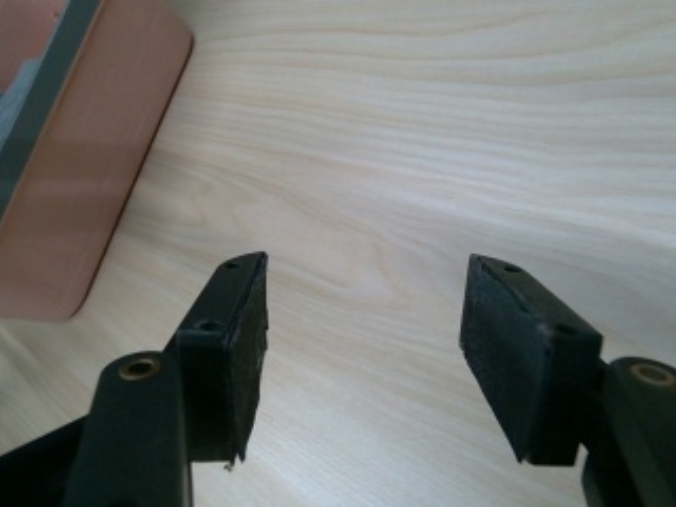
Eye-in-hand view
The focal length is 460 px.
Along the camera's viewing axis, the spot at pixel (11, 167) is twenty-six centimetres out.
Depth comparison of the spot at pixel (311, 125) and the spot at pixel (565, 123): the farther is the spot at pixel (311, 125).
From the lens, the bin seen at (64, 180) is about twenty-eight centimetres away.
